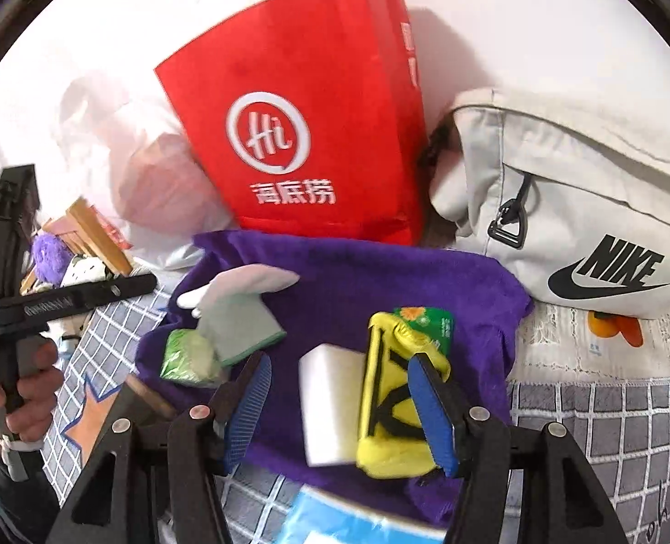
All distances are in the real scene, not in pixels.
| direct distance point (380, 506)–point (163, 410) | 17.8 cm. |
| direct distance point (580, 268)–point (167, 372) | 39.1 cm. |
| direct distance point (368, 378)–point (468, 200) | 17.0 cm. |
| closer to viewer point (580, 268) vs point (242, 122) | Point (580, 268). |
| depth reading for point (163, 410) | 17.7 cm. |
